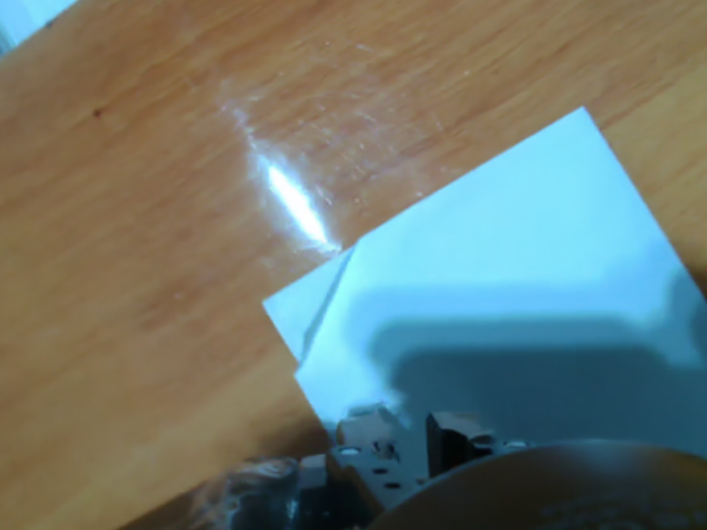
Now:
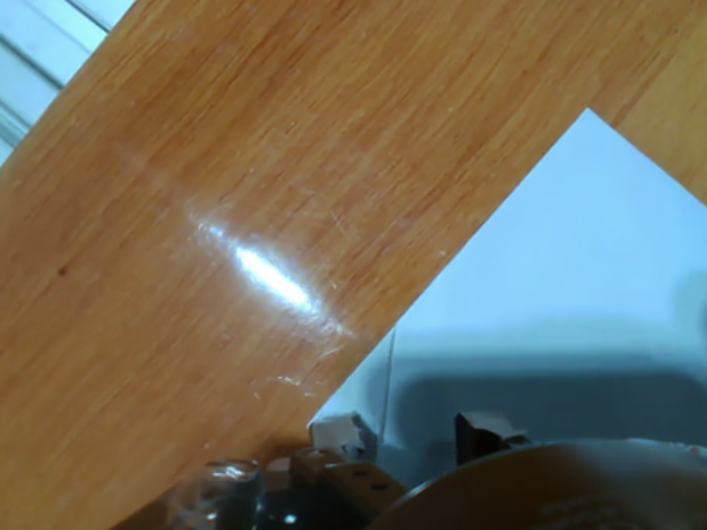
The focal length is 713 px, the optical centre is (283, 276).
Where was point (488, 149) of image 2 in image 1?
[487, 116]
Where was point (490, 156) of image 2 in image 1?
[486, 124]
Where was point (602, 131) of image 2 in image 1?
[587, 130]
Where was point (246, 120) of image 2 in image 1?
[290, 28]
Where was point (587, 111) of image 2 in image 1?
[582, 109]
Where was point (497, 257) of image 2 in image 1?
[463, 212]
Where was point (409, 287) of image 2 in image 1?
[381, 215]
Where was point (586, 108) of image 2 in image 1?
[581, 106]
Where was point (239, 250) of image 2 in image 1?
[250, 139]
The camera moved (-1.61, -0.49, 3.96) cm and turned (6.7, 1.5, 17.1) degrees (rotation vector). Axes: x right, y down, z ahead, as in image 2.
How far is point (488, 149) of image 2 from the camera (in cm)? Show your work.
Match in image 1: (487, 116)
Lens distortion: small
Without the rotation = (487, 116) rotated by (-6.7, -1.5, -17.1) degrees = (421, 153)
Parallax in x = 421 - 488 = -67 px
Pixels from centre = 421 - 283 = 138 px
Depth = (focal length × move right - pixels from centre × move ahead) / parallax = (713 × (-1.61) - 138 × 3.96) / (-67) = (-1147.93 - 546.48) / (-67) = -1694.41 / (-67) = 25.3 cm
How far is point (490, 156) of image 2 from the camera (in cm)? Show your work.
Match in image 1: (486, 124)
Lens distortion: small
Without the rotation = (486, 124) rotated by (-6.7, -1.5, -17.1) degrees = (422, 161)
Parallax in x = 422 - 490 = -68 px
Pixels from centre = 422 - 283 = 139 px
Depth = (focal length × move right - pixels from centre × move ahead) / parallax = (713 × (-1.61) - 139 × 3.96) / (-68) = (-1147.93 - 550.44) / (-68) = -1698.37 / (-68) = 25.0 cm
